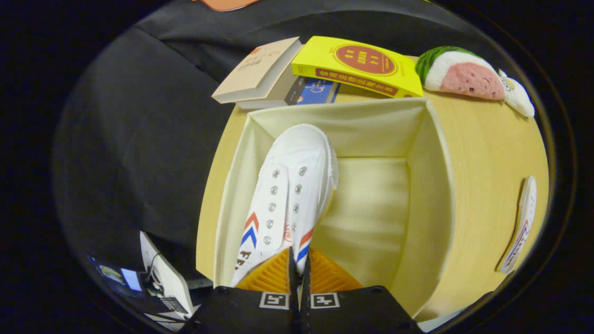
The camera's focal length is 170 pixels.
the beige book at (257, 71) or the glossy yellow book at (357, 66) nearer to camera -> The glossy yellow book
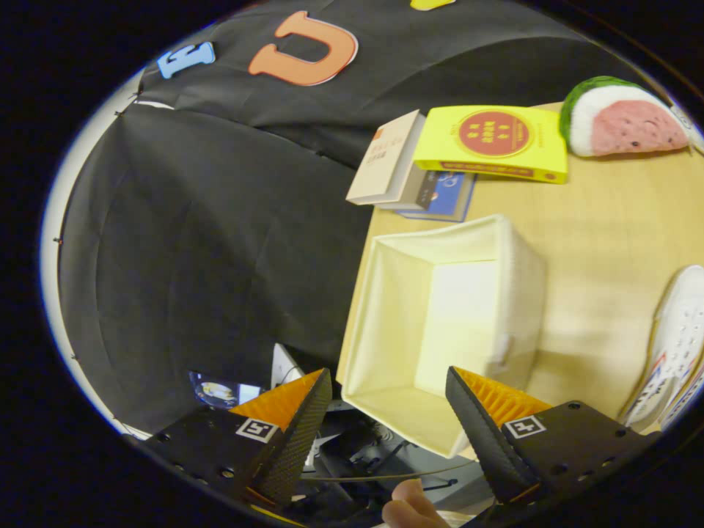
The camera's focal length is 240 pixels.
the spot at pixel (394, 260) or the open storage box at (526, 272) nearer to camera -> The open storage box at (526, 272)
